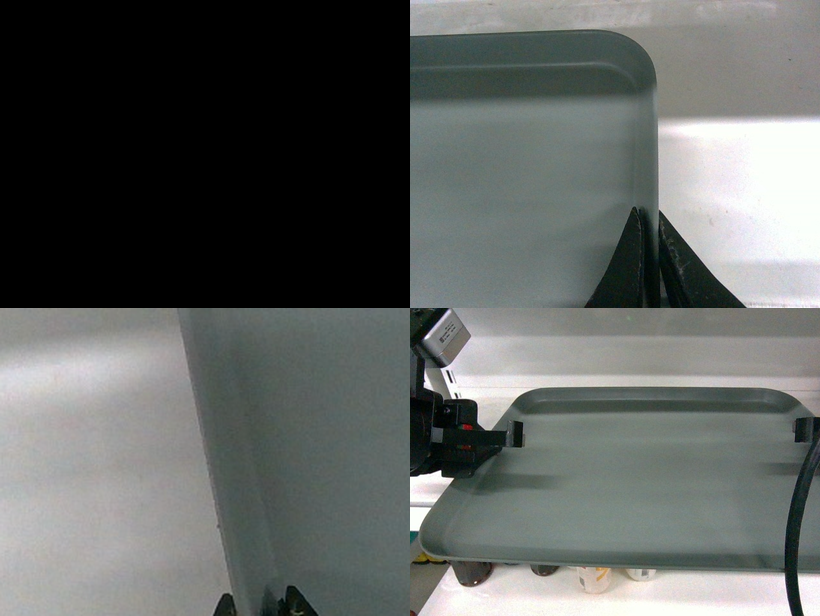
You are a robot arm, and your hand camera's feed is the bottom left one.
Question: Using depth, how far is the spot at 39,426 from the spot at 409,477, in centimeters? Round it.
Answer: My estimate is 12 cm.

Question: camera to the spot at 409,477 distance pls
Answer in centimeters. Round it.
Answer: Roughly 11 cm.

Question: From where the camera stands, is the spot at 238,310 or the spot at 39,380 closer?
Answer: Going with the spot at 238,310.

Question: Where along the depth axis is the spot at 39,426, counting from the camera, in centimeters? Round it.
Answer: It's roughly 20 cm from the lens.

